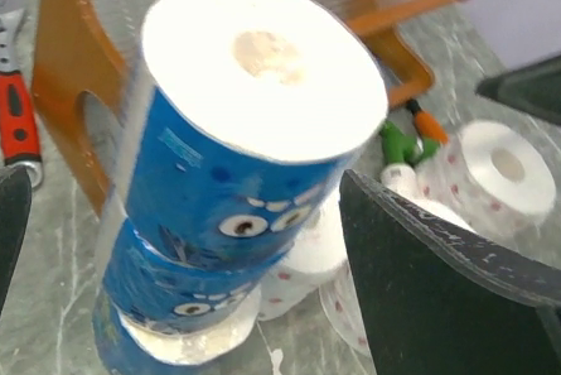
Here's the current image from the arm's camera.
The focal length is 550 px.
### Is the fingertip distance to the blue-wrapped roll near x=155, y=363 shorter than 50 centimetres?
Yep

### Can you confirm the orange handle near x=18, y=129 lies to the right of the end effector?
Nope

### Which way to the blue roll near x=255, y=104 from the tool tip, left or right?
right

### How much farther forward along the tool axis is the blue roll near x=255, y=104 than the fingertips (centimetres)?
6.2

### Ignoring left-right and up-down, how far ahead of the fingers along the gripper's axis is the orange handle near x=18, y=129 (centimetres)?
23.5

